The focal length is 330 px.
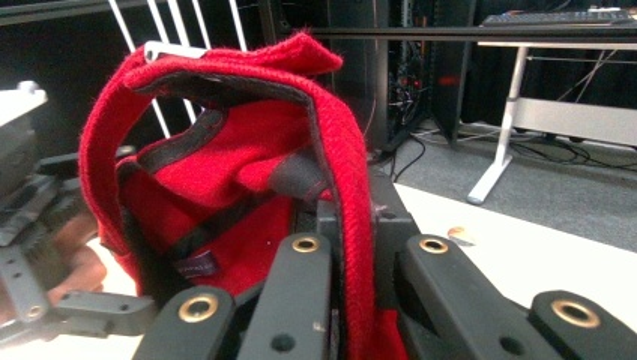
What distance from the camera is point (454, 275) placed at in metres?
0.062

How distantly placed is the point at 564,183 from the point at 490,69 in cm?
78.4

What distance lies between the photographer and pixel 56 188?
0.195 meters

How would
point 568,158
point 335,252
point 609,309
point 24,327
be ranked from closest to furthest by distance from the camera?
point 335,252 < point 24,327 < point 609,309 < point 568,158

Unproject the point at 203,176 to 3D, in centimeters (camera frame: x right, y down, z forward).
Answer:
(-5.3, -0.2, 15.1)

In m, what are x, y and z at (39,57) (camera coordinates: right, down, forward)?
(-0.794, -0.349, 0.926)

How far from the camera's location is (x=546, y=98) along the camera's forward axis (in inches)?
67.73

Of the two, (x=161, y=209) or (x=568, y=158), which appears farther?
(x=568, y=158)

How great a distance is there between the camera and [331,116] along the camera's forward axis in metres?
0.079

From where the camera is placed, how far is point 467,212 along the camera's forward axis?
0.566 meters

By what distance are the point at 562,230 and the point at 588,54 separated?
2.849 feet

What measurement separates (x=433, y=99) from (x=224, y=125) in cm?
217.7

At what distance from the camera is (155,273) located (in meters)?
0.160

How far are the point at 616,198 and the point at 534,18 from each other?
0.897 metres

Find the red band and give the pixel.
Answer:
[353,225]

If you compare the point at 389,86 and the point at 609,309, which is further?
the point at 389,86

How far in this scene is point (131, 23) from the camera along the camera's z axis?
3.597 feet

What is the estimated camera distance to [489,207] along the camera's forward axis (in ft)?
4.866
